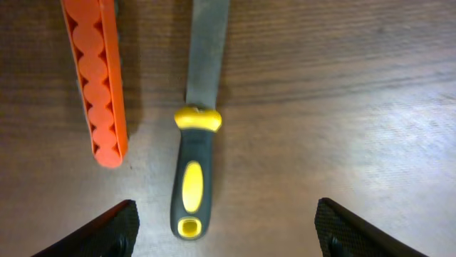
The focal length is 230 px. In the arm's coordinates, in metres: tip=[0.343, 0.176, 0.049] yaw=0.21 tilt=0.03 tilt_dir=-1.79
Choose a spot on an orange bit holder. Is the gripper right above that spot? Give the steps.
Orange bit holder: pixel (96, 79)
Going straight down, the gripper lands at: (229, 136)
Offset right in the image ~ -0.063 m
Offset up in the image ~ 0.044 m
Image right, in the arm's axes = (cos(yaw), sin(yaw)) = (cos(0.21), sin(0.21)) = (0.978, 0.208)
Image up, in the arm's axes = (-sin(yaw), cos(yaw)) = (-0.208, 0.978)
Move = offset right * image right + offset up * image up = -0.063 * (0.978, 0.208) + 0.044 * (-0.208, 0.978) = (-0.071, 0.030) m
Target = tip + move = (0.343, 0.176) + (-0.071, 0.030) = (0.272, 0.206) m
Length of the move = sqrt((-0.071)**2 + 0.030**2) = 0.077 m
Lined up (within 0.02 m)? 0.077 >= 0.02, so no
